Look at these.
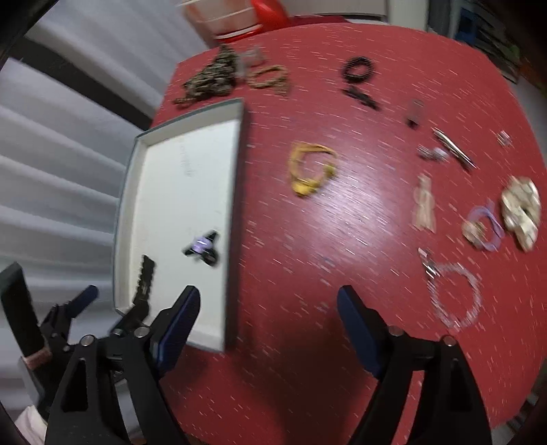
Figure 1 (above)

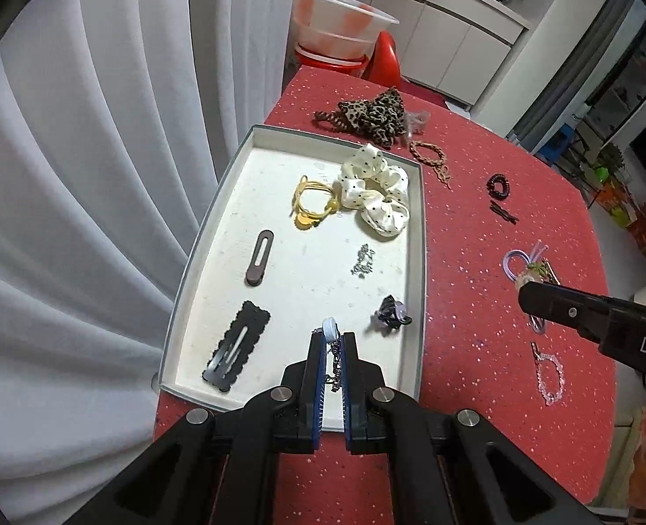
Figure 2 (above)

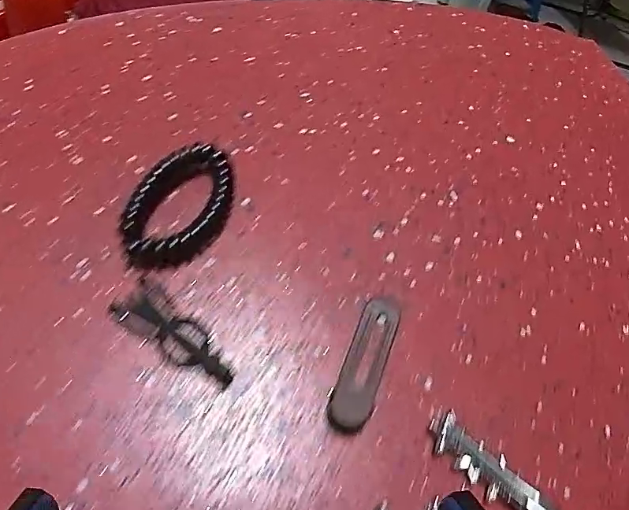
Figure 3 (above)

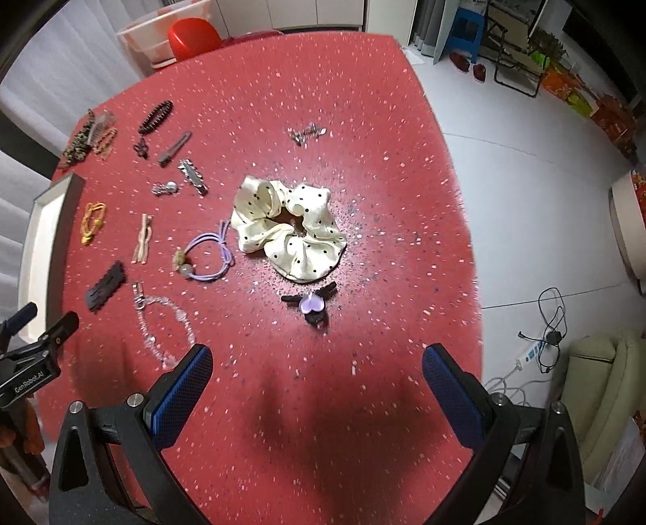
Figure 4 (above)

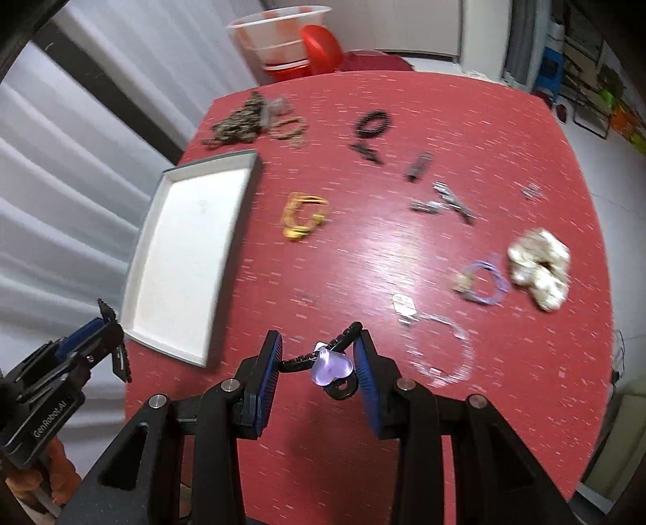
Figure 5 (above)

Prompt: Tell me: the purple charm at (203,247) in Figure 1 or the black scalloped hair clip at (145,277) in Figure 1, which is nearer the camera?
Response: The purple charm is nearer the lens.

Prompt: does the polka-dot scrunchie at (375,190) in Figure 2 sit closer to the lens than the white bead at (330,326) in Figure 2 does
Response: No

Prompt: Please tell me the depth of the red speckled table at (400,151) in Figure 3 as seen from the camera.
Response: I'd say 24.3 cm.

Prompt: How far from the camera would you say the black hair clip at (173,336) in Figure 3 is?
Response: About 17.0 cm from the camera.

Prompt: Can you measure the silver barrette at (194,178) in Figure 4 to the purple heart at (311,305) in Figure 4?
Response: That's roughly 18.1 cm.

